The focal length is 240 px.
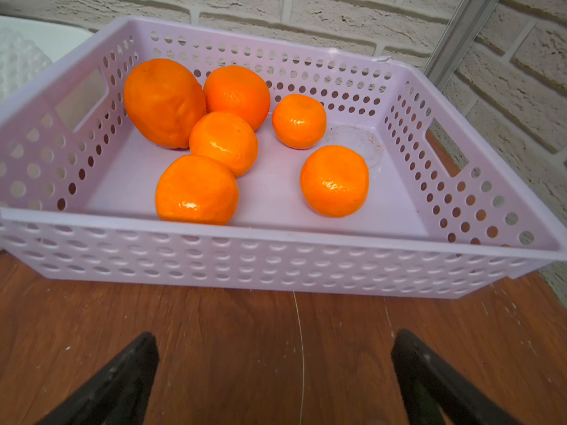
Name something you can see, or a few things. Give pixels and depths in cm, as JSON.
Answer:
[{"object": "lilac basket", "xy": [279, 257], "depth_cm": 12.2}]

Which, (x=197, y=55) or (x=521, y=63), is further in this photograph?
(x=521, y=63)

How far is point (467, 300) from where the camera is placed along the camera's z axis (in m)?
0.207

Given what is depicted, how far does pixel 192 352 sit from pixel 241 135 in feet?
0.520

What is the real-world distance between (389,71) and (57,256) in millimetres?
354

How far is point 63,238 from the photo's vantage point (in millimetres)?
103

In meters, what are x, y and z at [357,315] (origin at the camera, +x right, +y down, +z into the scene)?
(0.054, 0.070, 0.179)

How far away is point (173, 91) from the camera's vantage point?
0.656 ft

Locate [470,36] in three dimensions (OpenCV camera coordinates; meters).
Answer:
(0.289, -0.254, 0.373)

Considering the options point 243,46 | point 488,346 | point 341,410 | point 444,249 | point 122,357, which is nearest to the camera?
point 122,357

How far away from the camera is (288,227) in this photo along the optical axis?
21.2 centimetres

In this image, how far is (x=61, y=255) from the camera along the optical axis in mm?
119

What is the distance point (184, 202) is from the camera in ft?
0.522

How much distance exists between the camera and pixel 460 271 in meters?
0.144

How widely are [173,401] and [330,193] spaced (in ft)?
0.541

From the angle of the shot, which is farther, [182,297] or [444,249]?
[182,297]

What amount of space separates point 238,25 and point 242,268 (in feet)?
1.263

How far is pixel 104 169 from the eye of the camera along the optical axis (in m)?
0.204
